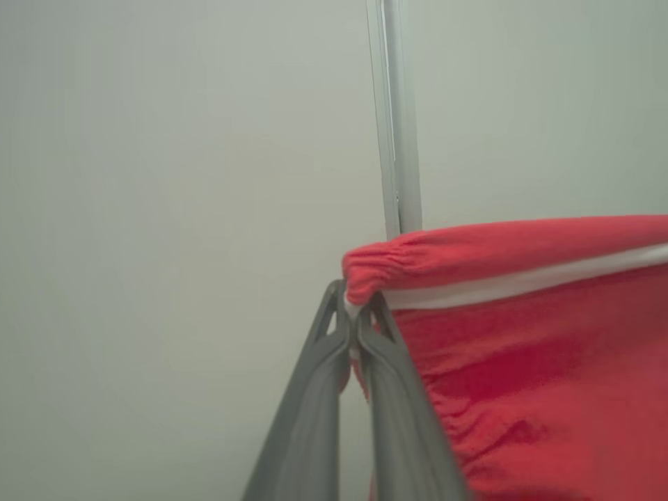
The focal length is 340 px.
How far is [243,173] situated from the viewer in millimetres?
475

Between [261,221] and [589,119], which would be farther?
[589,119]

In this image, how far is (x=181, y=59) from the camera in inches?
17.08

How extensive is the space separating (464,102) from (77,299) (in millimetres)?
653

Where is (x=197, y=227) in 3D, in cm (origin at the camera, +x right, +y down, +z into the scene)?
(-17.6, -3.0, 45.9)

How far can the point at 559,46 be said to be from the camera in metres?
0.675

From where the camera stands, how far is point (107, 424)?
433 mm

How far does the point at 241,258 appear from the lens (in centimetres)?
48.4

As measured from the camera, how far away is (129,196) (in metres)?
0.426

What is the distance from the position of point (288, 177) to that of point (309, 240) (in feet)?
0.313

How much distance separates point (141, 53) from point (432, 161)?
0.440m

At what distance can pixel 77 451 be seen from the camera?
0.421 m

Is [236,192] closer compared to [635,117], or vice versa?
[236,192]

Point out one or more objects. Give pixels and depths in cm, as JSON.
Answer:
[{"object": "upright post", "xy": [397, 117], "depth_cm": 55.7}]

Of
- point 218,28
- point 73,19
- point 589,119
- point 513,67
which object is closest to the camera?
point 73,19

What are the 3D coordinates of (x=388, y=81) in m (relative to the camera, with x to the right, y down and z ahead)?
(0.087, -0.267, 0.544)

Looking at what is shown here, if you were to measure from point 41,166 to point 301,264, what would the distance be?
0.322 m

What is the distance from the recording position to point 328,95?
510 millimetres
